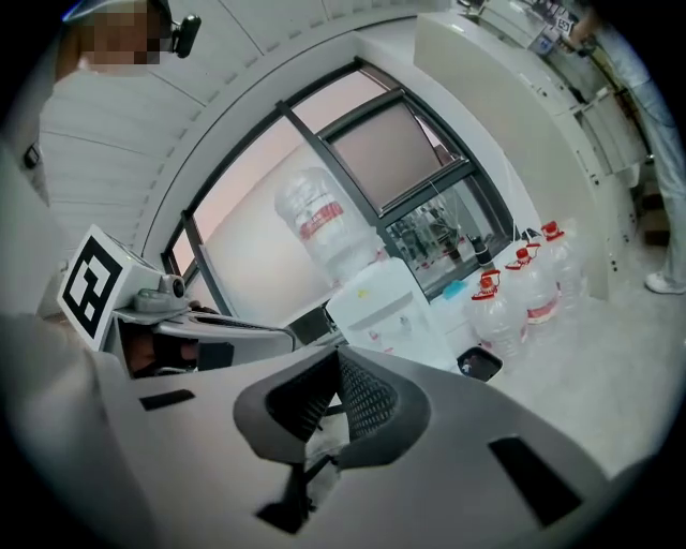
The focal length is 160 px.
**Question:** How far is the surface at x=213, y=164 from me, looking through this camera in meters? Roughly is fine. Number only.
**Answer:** 1.3

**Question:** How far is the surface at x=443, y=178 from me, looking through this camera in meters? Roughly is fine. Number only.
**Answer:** 0.9

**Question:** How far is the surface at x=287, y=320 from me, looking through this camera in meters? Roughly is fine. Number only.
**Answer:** 1.4

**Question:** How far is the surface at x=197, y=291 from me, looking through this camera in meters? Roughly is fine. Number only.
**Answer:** 1.6

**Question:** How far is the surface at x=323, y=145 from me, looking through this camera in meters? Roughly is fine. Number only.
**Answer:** 1.1

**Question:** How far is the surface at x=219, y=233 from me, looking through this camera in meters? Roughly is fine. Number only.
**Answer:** 1.5

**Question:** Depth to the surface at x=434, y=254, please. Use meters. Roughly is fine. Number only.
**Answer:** 1.3

